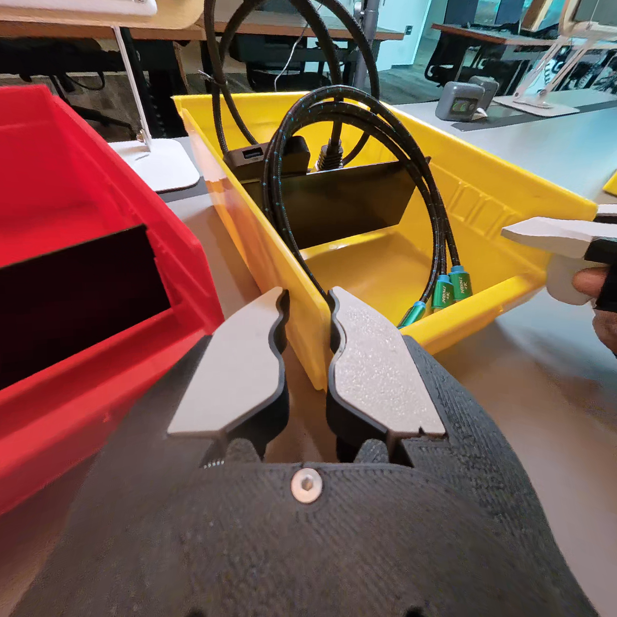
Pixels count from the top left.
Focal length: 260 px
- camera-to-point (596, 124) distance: 68.3 cm
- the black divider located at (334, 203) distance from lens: 22.8 cm
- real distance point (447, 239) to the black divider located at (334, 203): 10.1 cm
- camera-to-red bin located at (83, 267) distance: 14.7 cm
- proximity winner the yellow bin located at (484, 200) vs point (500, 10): the yellow bin located at (484, 200)
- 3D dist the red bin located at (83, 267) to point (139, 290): 3.6 cm
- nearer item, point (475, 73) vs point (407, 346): point (407, 346)
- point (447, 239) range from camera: 22.0 cm
